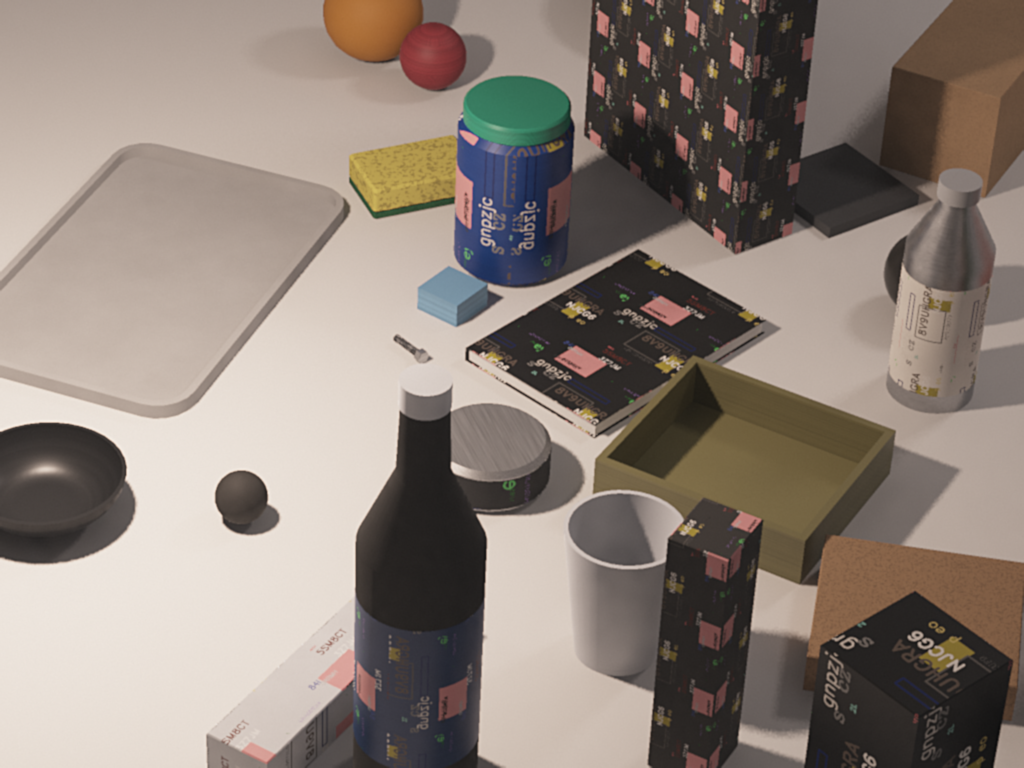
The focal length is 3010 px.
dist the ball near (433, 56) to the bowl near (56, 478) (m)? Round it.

0.6

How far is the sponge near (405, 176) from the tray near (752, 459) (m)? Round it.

0.4

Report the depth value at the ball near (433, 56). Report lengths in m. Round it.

2.4

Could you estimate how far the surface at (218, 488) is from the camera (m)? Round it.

2.0

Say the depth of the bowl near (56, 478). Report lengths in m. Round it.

2.0

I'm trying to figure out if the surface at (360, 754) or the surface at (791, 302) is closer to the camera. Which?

surface at (360, 754)

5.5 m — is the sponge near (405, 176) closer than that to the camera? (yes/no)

Yes

